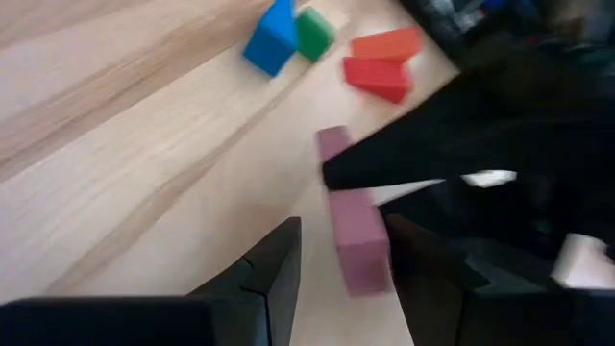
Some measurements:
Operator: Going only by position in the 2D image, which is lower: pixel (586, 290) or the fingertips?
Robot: In the 2D image, pixel (586, 290) appears lower than the fingertips.
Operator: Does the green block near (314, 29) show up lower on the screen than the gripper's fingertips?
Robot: No.
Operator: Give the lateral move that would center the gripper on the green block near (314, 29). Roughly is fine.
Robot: Something like 8 millimeters to the left.
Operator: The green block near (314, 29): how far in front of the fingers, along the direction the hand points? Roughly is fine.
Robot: 151 millimeters forward.
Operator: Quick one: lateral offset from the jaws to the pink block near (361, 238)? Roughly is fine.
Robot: Looks like 4 millimeters to the right.
